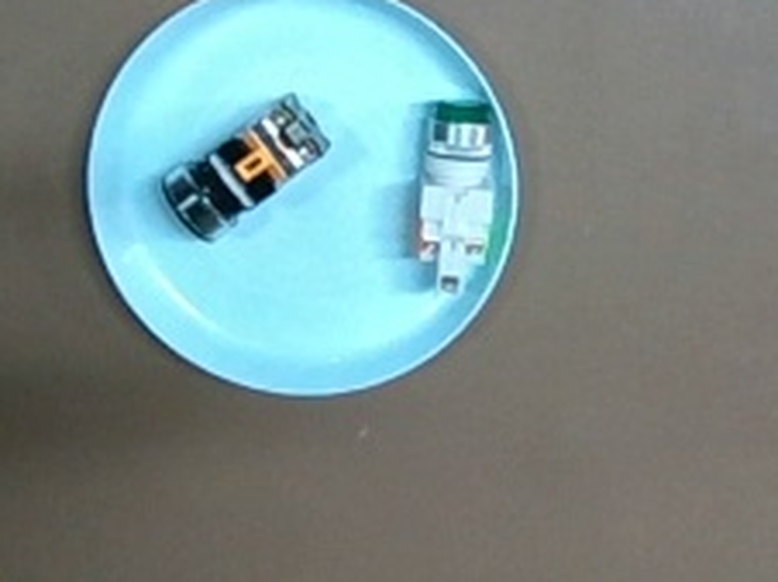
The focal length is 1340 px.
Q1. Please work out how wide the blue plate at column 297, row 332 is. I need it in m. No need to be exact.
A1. Best guess: 0.19 m.

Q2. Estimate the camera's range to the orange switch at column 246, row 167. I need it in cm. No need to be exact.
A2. I'd say 56 cm.

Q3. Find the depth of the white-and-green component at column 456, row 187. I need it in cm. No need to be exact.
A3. Estimated at 57 cm.

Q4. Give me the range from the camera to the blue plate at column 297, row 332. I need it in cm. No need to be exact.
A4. Maybe 61 cm.

